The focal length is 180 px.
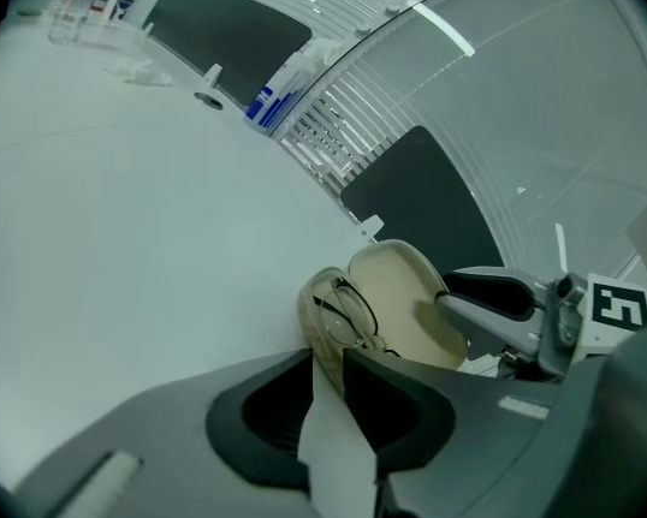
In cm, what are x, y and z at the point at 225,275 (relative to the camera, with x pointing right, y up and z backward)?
(-7.1, -1.2, -12.3)

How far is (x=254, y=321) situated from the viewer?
118 mm

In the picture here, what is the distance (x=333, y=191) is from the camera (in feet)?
1.400

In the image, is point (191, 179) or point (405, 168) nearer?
point (191, 179)

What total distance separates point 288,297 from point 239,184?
148 mm

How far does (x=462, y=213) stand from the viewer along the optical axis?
0.346 metres

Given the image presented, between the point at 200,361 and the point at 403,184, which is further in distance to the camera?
the point at 403,184

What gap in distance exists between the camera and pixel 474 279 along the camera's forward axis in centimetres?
15.3

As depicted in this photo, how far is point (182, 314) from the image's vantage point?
0.087 m

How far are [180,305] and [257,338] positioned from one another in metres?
0.052

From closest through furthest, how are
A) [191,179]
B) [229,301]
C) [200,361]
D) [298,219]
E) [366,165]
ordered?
[200,361], [229,301], [191,179], [298,219], [366,165]

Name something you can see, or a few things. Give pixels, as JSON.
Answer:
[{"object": "folded glasses", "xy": [351, 313]}]

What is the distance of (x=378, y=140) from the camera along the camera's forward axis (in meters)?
0.368

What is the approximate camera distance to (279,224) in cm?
21.2

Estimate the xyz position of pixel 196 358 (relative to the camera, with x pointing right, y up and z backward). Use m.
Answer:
(-0.068, -0.053, -0.079)

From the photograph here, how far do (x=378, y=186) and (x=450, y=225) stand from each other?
0.628ft

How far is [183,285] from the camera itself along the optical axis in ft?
0.315

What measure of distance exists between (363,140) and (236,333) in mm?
447
